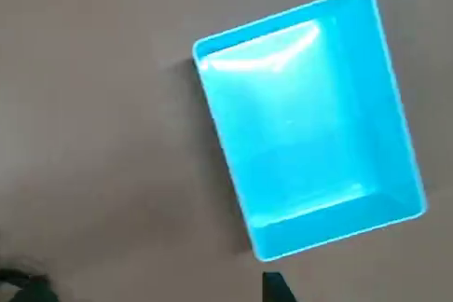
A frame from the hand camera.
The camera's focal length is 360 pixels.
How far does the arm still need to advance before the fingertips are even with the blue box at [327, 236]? About 14.0 inches along the axis.
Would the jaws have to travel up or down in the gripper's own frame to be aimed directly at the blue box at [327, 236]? Shift down.
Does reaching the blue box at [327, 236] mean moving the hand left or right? Right, I think.
